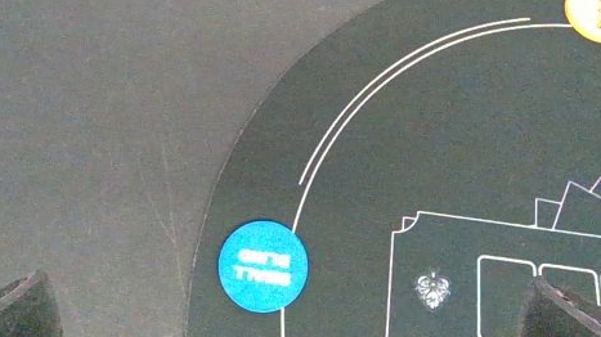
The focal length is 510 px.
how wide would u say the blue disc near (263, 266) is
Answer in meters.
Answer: About 0.049 meters.
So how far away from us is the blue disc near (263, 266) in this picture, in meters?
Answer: About 0.275 meters.
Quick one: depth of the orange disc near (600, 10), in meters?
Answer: About 0.352 meters.
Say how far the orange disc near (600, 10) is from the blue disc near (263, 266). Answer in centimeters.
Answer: About 29.3 centimeters.
